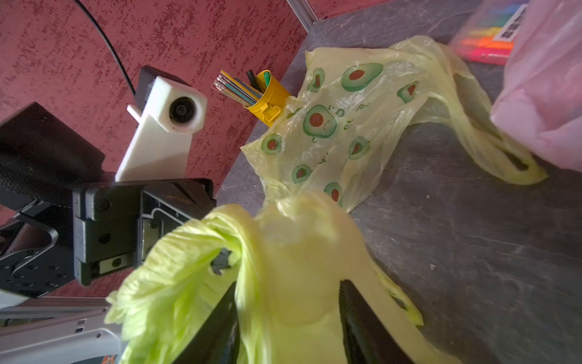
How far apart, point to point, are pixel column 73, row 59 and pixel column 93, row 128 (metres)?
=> 0.130 m
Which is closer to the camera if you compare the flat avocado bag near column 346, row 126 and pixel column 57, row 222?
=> pixel column 57, row 222
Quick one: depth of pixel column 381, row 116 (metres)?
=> 0.309 m
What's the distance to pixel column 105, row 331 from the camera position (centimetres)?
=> 30.7 cm
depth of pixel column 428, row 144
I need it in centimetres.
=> 28.7 cm
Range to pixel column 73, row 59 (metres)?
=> 0.414 m
